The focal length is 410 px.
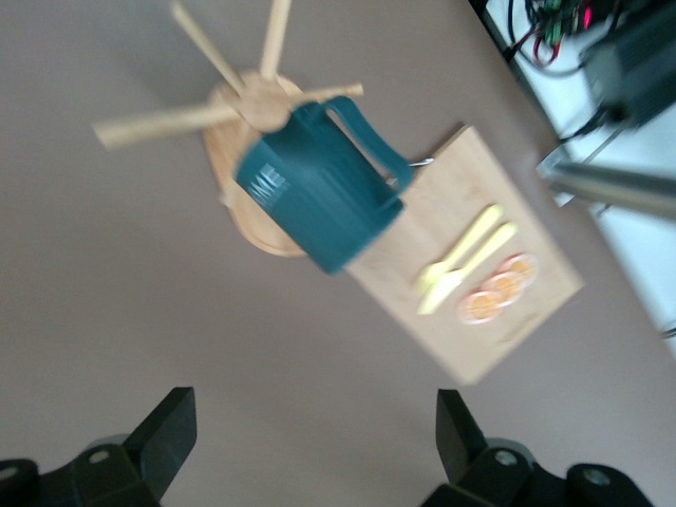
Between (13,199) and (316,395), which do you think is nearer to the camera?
(13,199)

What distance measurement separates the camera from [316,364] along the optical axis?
1.959 feet

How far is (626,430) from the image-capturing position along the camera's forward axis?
802 millimetres

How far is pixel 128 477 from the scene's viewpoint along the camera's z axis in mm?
98

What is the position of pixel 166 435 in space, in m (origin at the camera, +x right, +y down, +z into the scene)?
(-0.054, 0.055, 0.127)

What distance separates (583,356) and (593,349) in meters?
0.021

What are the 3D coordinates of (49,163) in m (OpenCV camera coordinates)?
(-0.314, -0.102, 0.436)

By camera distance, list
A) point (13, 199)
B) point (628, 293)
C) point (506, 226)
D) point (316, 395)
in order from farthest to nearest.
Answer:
point (628, 293) → point (316, 395) → point (506, 226) → point (13, 199)

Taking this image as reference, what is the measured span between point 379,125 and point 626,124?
0.328 meters

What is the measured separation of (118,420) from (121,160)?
13.93 inches

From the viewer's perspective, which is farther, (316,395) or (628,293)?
(628,293)

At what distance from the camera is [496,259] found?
22.96 inches

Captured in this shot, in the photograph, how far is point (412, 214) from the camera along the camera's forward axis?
532mm

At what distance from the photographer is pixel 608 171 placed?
1.588 ft

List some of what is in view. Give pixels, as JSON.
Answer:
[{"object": "rack", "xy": [248, 136]}]

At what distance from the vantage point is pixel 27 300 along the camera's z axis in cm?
47.8

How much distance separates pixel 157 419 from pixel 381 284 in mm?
446

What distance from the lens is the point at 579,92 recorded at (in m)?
0.553
